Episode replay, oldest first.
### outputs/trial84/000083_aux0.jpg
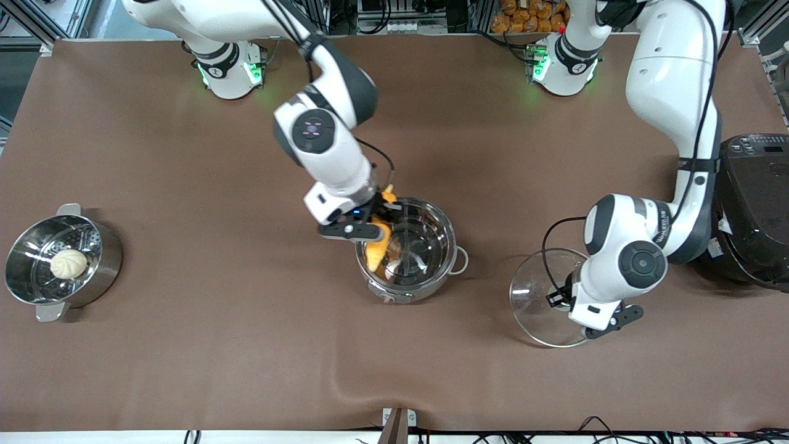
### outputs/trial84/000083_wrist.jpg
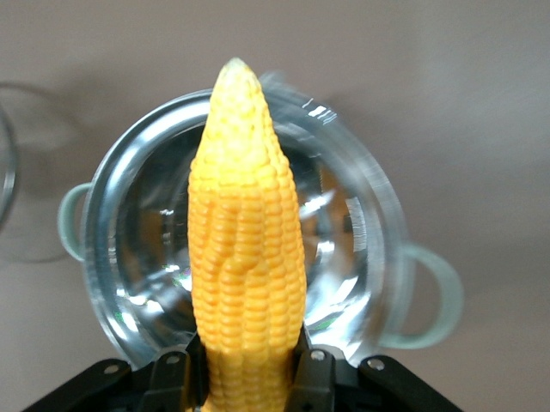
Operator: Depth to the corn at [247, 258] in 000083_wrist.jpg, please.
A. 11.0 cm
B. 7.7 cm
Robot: A
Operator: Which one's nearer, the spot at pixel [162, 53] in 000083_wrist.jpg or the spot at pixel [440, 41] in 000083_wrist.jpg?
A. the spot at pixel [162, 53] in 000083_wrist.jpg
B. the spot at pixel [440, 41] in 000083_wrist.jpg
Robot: B
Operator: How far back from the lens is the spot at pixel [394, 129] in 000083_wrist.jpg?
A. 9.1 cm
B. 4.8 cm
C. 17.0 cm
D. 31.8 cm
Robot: D
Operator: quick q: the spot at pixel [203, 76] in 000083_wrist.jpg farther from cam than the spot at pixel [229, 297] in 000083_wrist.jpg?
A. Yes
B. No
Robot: A
